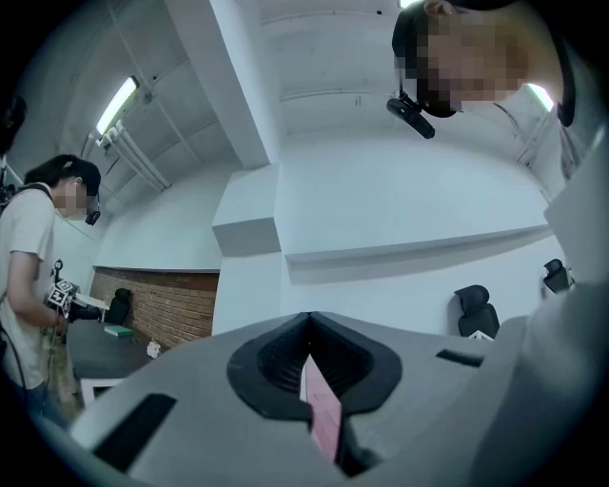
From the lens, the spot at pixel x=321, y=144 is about 136.5 centimetres away.
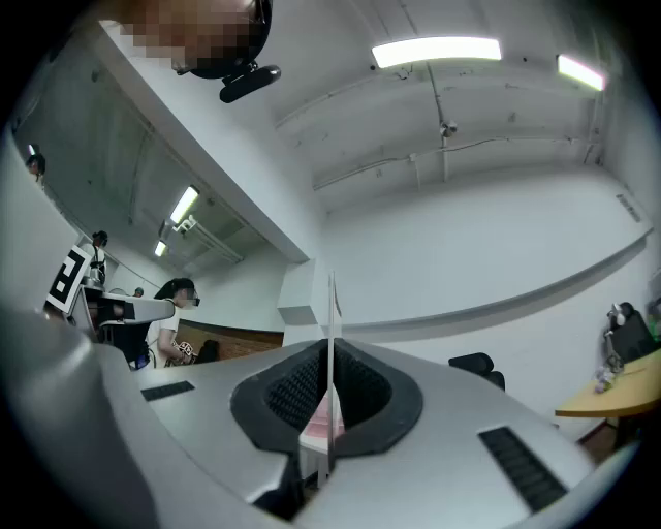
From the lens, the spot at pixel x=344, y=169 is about 191.0 centimetres away.
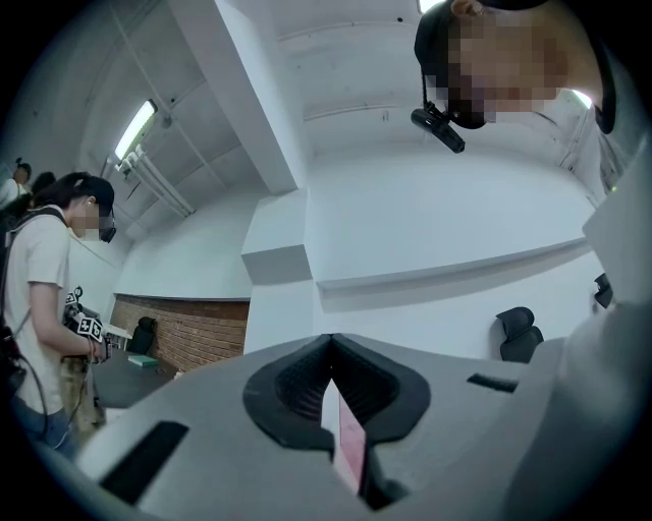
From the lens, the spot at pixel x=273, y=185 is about 104.2 centimetres away.
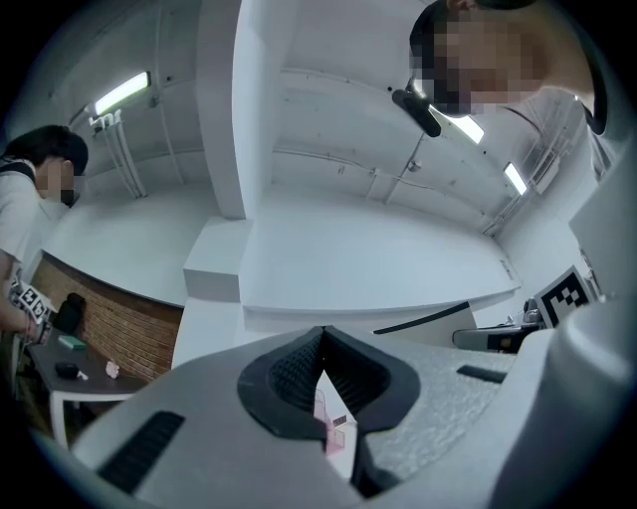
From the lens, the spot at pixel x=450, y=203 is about 211.6 centimetres away.
